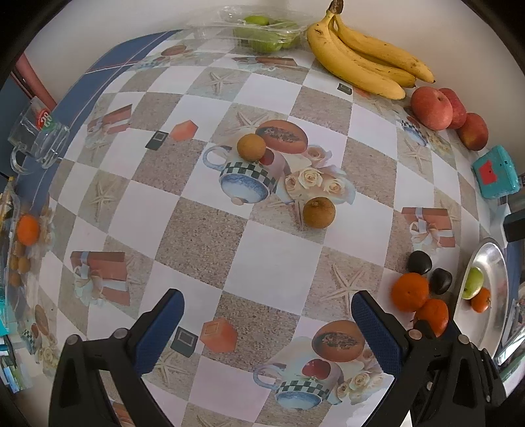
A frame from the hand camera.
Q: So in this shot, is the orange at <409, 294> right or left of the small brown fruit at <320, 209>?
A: right
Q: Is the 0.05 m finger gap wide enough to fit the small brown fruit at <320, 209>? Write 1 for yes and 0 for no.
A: 1
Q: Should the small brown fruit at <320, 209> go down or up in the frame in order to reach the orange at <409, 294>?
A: down
